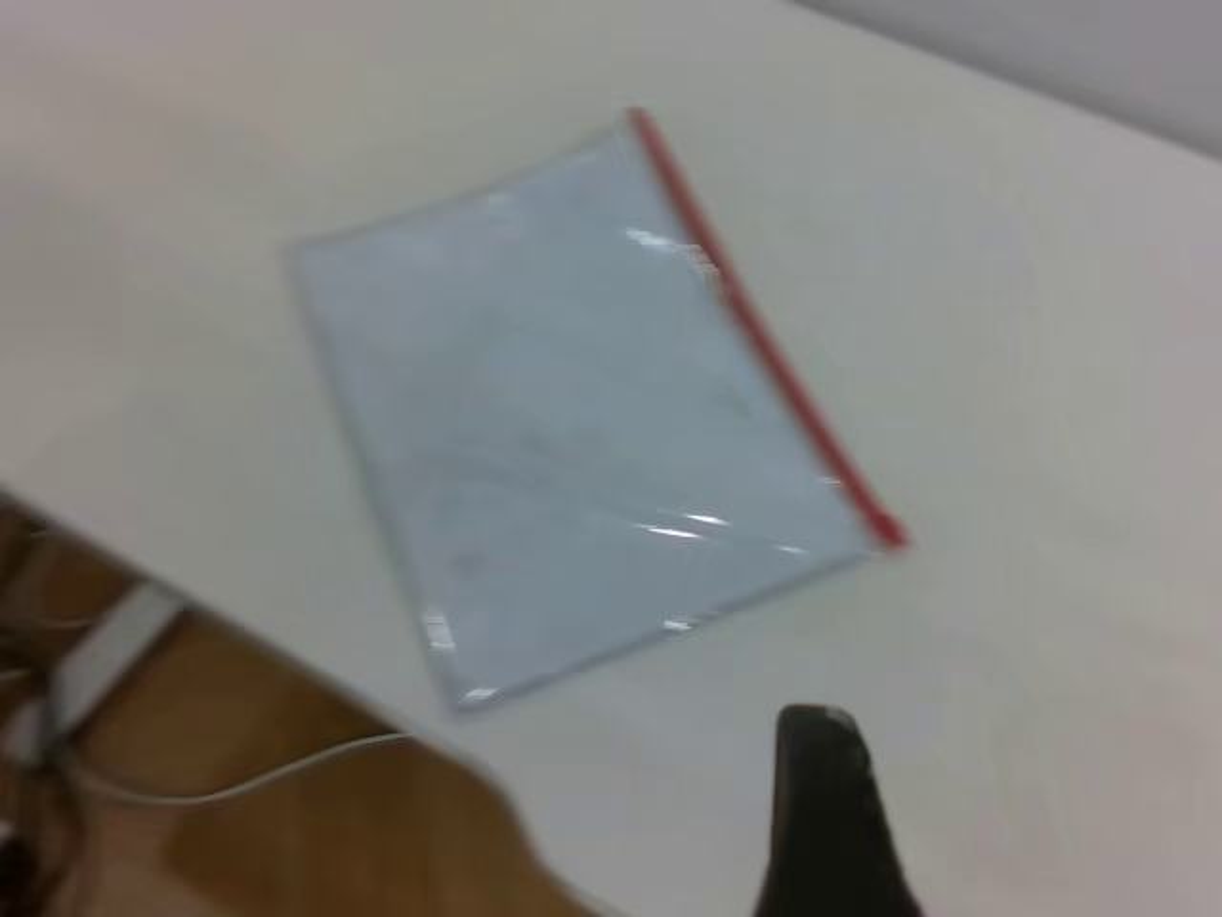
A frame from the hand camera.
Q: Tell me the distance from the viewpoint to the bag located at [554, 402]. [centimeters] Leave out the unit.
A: 61.9
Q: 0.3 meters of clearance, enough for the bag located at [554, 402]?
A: Yes
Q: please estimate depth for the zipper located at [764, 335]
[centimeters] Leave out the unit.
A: 64.6
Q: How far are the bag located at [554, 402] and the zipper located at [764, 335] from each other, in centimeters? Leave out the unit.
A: 12.5
